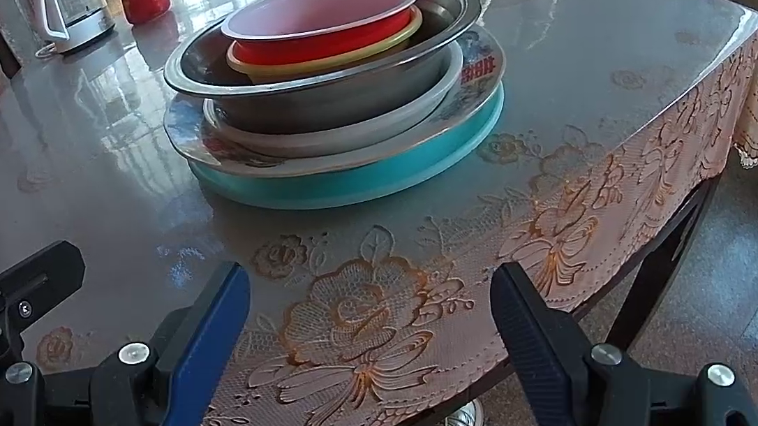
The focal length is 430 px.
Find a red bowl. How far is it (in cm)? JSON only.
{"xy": [287, 52], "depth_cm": 19.7}
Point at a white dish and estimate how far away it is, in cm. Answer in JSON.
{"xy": [364, 133], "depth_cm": 18.7}
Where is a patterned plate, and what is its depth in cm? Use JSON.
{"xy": [194, 137], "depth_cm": 21.1}
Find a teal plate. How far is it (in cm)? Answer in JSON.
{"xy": [372, 181], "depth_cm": 18.7}
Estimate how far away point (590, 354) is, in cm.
7.0
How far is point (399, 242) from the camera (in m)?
0.18
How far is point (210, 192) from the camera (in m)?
0.23
